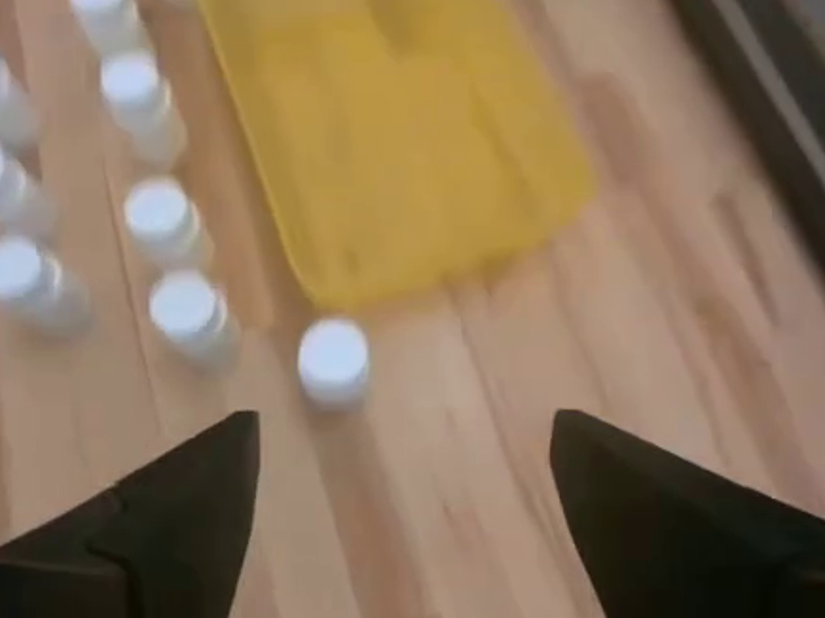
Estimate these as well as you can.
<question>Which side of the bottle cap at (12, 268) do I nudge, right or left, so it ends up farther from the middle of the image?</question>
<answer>right</answer>
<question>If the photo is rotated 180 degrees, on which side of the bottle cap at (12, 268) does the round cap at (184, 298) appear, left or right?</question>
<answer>left</answer>
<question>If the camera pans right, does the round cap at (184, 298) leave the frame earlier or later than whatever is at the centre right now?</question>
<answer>earlier</answer>
